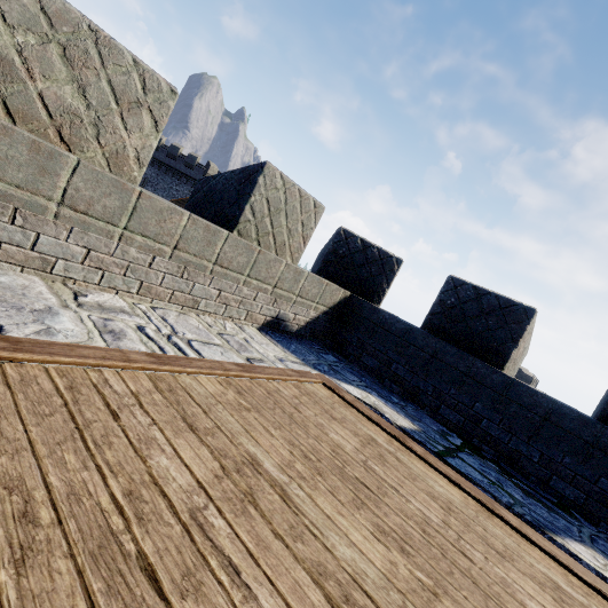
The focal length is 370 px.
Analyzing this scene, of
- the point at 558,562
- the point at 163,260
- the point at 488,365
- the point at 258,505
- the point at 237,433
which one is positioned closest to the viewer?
the point at 258,505

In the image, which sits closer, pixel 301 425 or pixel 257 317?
pixel 301 425

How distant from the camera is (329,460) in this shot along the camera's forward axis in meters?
2.44

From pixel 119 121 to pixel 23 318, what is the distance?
1.94m

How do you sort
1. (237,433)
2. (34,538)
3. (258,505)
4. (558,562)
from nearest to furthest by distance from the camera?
(34,538) < (258,505) < (237,433) < (558,562)

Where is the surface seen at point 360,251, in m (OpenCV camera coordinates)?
(1.03, -0.95, 6.61)

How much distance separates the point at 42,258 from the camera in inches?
122

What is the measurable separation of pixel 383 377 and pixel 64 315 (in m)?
4.38

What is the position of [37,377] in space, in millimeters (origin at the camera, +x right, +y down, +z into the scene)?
(-1310, 363, 1867)

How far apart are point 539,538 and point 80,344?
3.61 m

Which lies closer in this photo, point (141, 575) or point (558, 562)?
point (141, 575)

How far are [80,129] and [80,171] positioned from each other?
409 mm

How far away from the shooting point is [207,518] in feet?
4.92

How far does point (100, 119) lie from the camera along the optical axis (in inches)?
126

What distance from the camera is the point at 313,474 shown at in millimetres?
2181

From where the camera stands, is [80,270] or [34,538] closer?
[34,538]

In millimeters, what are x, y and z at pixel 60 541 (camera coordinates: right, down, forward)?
(-744, 727, 1150)

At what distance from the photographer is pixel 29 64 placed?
279 centimetres

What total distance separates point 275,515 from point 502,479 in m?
3.28

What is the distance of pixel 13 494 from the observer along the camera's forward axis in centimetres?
123

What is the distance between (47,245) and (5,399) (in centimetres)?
189

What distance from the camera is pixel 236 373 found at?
3060mm

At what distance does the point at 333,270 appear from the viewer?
6.63m
